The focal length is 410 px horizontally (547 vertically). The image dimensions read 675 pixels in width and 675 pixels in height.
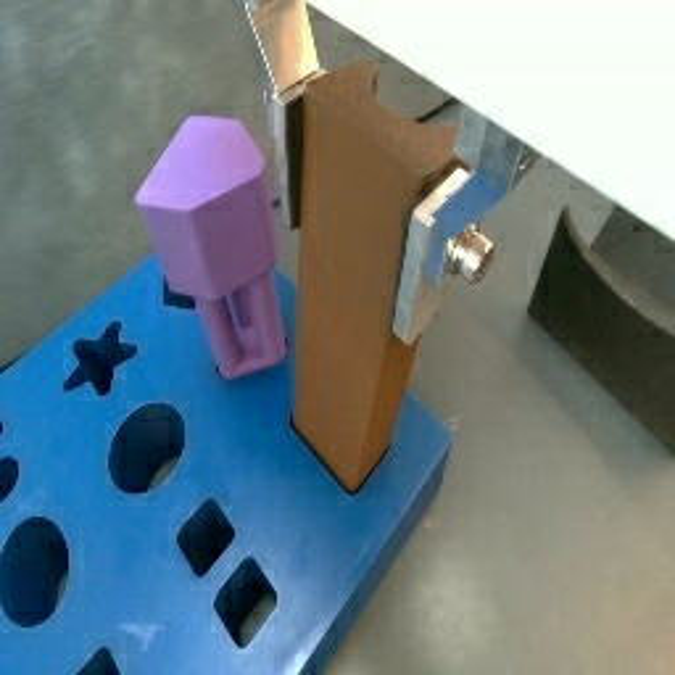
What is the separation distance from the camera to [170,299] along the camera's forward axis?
309mm

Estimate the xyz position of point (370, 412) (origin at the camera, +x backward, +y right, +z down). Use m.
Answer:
(-0.175, 0.017, 0.023)

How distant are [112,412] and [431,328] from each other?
0.229 m

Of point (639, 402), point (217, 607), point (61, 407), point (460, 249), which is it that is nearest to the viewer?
point (460, 249)

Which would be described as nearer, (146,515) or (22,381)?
(146,515)

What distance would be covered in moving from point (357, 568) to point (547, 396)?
177 millimetres

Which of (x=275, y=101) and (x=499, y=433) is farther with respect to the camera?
(x=499, y=433)

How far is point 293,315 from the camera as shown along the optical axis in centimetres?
27.6

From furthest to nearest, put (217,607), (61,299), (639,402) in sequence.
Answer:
(61,299)
(639,402)
(217,607)

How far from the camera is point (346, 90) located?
131 mm

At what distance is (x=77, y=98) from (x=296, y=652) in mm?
351

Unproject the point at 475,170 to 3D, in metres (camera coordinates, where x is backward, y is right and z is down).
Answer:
(-0.099, 0.035, -0.031)

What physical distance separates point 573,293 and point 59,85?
0.411m

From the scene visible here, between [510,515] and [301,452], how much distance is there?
13.4 cm

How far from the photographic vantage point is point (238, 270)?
0.197m

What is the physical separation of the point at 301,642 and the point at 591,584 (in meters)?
0.168

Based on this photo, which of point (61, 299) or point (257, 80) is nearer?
point (61, 299)

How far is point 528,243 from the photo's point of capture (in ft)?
1.195

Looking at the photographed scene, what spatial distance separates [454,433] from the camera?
28.2 centimetres

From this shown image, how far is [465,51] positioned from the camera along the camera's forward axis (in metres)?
0.076

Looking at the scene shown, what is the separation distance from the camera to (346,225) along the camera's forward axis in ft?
0.458

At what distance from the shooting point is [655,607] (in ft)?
0.738

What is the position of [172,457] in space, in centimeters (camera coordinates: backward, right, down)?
(-28.7, -10.9, 6.1)
